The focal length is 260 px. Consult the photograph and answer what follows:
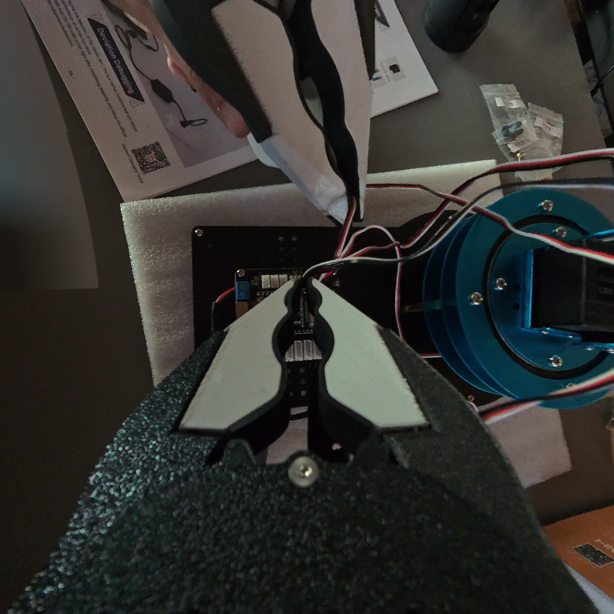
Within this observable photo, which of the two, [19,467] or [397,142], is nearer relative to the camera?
[19,467]

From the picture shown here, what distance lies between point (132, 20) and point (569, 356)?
0.37 metres

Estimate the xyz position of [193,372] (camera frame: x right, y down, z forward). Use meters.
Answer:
(-0.035, 0.020, 0.078)

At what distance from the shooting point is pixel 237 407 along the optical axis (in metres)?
0.07

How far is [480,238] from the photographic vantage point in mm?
137

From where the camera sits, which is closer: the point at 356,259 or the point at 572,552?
the point at 356,259

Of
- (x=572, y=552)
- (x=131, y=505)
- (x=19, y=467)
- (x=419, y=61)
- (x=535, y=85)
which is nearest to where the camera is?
(x=131, y=505)

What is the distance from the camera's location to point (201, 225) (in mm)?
189

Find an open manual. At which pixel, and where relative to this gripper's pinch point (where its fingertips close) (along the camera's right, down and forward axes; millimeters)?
[116,99], offset (-139, -137, 37)

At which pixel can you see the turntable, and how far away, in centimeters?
(531, 299), 13.3 centimeters

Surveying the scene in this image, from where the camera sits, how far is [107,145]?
18.6cm

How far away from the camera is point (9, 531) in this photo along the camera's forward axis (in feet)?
0.52

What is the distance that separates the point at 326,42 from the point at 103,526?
0.557 feet

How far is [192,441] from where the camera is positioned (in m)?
0.06

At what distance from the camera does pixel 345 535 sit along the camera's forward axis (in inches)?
1.70

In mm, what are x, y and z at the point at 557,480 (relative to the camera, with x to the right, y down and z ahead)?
(215, 149, 222)

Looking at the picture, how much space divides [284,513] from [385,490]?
0.063 ft

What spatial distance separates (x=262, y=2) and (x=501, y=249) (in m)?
0.15

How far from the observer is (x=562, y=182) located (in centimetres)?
21.5

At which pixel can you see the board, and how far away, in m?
[275, 279], 0.165 m
